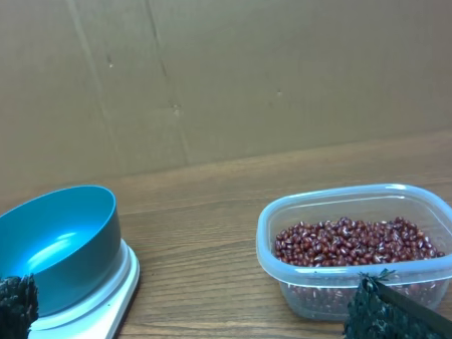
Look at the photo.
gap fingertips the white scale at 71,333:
27 centimeters
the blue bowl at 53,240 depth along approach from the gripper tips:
27 centimeters
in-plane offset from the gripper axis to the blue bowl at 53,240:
Left: 18 centimeters / down: 18 centimeters
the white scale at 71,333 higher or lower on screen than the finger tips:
Lower
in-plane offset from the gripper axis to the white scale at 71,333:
Left: 12 centimeters / down: 19 centimeters
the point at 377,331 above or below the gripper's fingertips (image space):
Below
